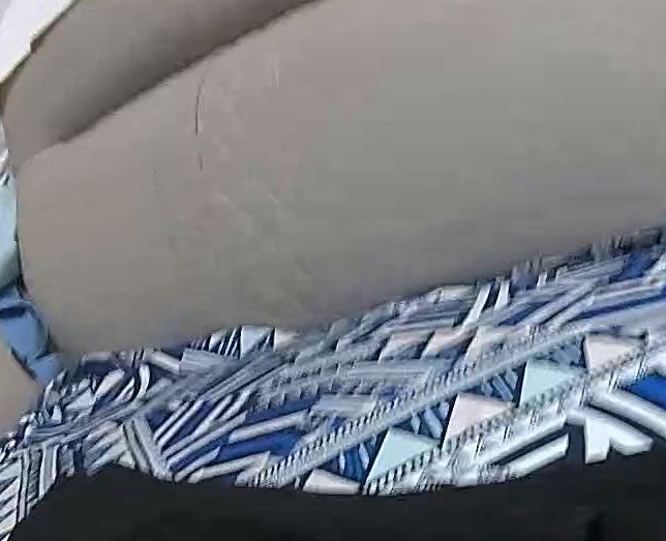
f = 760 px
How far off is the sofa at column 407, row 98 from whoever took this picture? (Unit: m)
0.510

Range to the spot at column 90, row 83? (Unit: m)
0.693

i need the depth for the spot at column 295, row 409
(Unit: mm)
373

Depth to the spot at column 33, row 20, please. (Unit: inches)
28.7

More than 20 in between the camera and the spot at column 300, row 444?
No

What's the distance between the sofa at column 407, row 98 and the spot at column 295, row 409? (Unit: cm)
23.7

